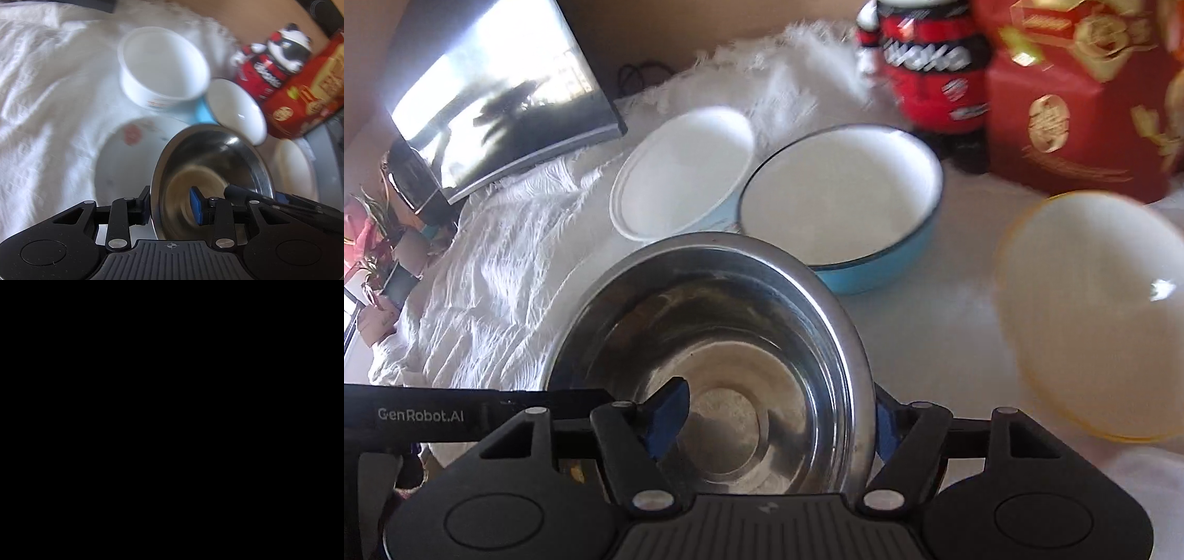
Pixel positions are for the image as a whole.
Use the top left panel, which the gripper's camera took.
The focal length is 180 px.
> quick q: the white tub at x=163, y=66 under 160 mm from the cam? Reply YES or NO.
NO
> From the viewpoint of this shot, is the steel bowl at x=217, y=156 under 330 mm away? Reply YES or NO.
YES
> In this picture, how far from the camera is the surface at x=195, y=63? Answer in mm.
295
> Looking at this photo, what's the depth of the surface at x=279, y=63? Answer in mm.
292
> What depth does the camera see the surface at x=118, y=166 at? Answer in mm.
225
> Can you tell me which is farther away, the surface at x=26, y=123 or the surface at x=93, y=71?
surface at x=93, y=71
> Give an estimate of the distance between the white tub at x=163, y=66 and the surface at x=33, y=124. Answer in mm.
248
